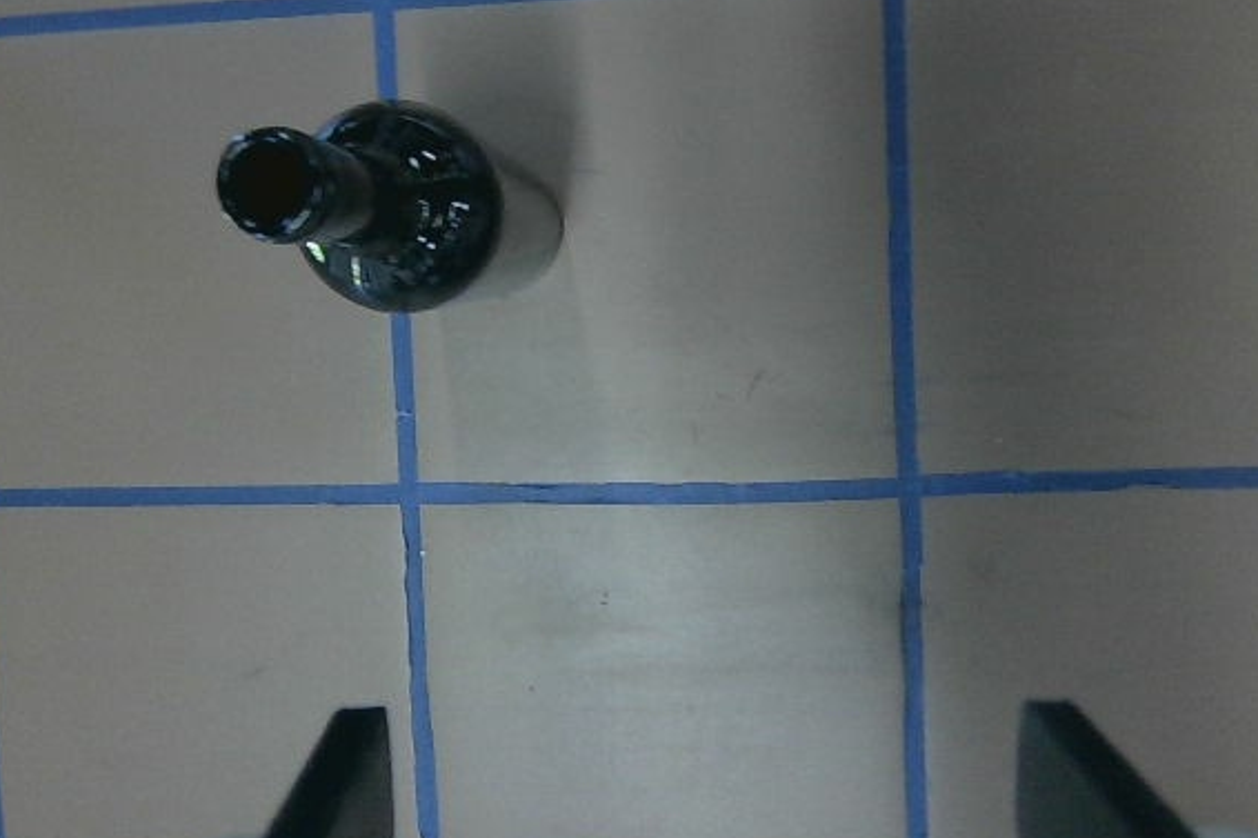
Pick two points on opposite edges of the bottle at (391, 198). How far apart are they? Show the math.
Real span ≈ 6.7 cm
Edge pixels: (334, 287), (445, 116)
Span in pixels = sqrt((445 - 334)^2 + (287 - 116)^2) = 204 px
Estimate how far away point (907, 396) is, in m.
0.482
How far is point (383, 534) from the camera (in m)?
0.512
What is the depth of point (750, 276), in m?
0.485
